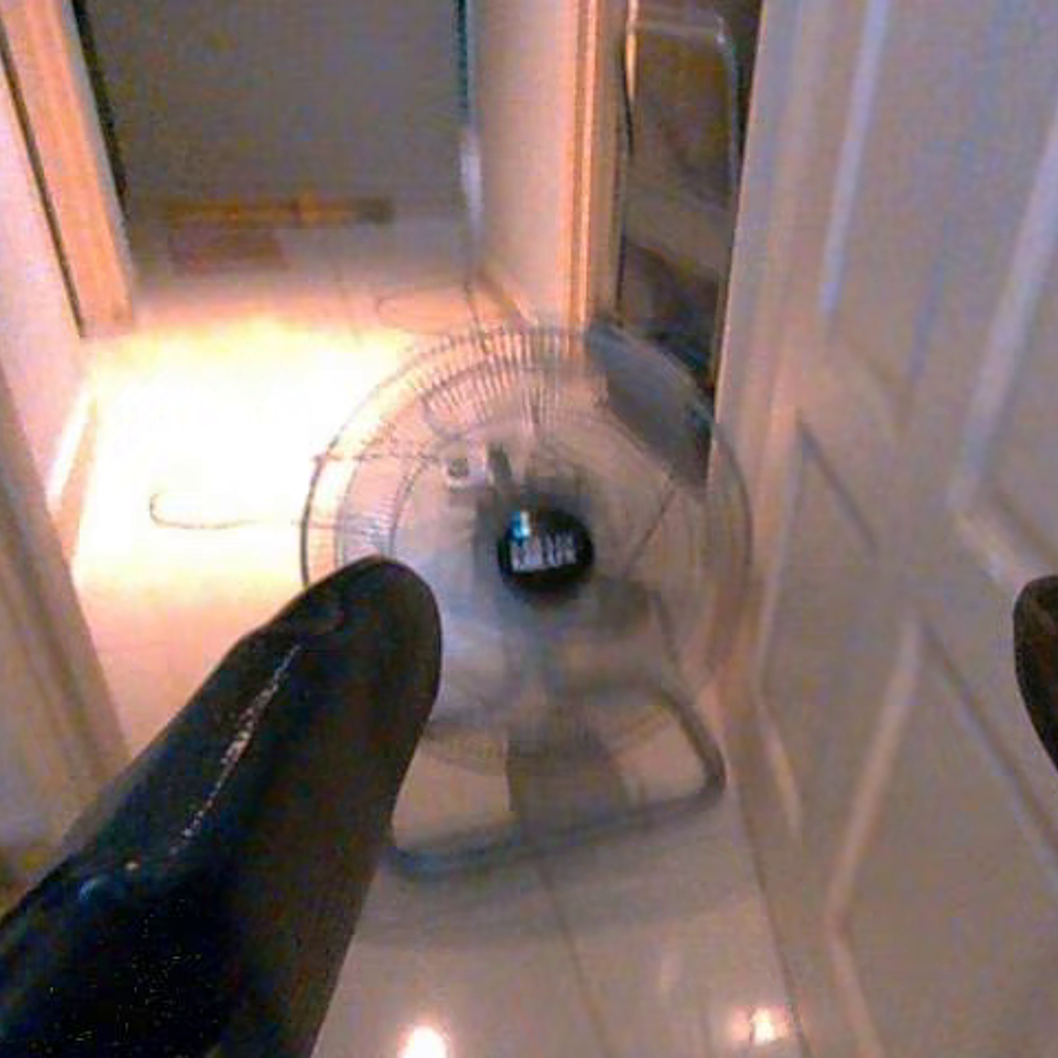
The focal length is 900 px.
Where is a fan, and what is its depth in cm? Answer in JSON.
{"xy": [545, 468], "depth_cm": 88.2}
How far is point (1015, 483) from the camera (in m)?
0.486
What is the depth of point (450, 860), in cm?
94.8
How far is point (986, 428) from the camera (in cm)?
51.0
